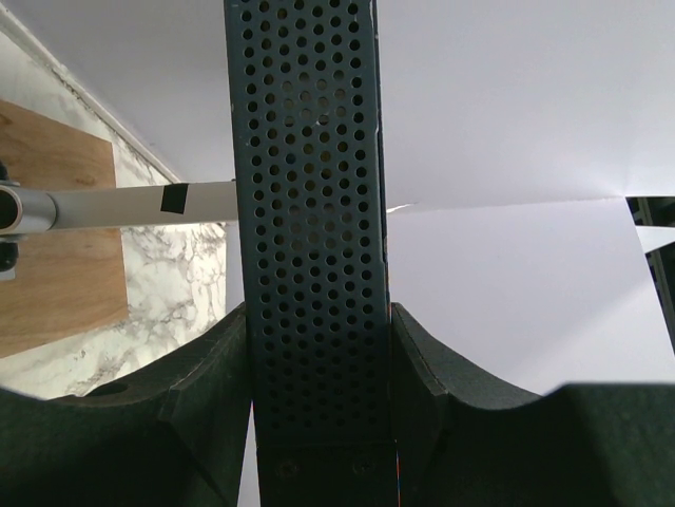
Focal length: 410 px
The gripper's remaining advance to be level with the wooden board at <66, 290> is 160 millimeters.
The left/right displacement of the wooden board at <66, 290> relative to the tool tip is 271 millimeters left.
